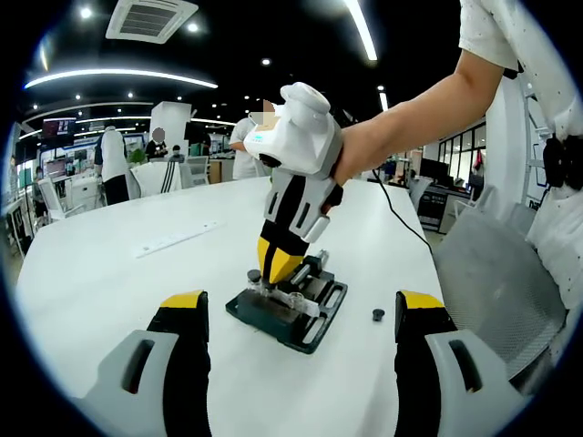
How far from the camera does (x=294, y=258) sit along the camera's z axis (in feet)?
0.661

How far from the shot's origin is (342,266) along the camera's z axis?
0.398 m

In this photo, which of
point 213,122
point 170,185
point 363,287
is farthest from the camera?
point 213,122

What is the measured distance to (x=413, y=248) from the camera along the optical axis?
49.1cm

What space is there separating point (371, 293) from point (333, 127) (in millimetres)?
285

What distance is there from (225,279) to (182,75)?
152.72 inches

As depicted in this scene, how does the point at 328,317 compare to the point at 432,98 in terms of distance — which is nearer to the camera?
the point at 432,98

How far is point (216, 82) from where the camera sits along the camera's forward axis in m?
3.225

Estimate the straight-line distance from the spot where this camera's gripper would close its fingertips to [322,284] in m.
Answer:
0.186

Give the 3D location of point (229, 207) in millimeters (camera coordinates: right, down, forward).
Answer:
(-283, -24, 763)

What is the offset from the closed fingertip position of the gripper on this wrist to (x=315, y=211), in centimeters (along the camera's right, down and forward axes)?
(1.4, -6.0, 7.0)

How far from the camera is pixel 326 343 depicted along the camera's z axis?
20.5 cm

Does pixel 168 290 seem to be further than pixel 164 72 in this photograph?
No

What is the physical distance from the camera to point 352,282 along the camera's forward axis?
0.343m

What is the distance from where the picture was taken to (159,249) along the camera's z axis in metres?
0.374

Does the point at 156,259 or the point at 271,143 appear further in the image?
the point at 156,259

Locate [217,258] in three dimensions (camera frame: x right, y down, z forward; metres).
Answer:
(-0.175, 0.099, 0.388)

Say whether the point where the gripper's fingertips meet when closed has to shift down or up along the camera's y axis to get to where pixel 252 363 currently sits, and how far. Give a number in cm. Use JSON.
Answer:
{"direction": "down", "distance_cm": 11.5}

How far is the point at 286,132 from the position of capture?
14.3cm

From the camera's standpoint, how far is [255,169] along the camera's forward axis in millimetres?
1655

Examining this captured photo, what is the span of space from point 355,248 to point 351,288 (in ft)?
0.572

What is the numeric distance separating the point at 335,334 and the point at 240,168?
1.635m

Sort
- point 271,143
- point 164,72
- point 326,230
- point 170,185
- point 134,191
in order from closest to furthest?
point 271,143 < point 326,230 < point 134,191 < point 170,185 < point 164,72

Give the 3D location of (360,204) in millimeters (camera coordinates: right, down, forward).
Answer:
(316, -43, 936)

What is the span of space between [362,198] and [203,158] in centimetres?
244.8

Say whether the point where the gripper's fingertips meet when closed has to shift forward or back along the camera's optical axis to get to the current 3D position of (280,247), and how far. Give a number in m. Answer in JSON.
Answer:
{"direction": "forward", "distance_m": 0.093}

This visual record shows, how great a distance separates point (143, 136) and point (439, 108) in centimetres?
582.6
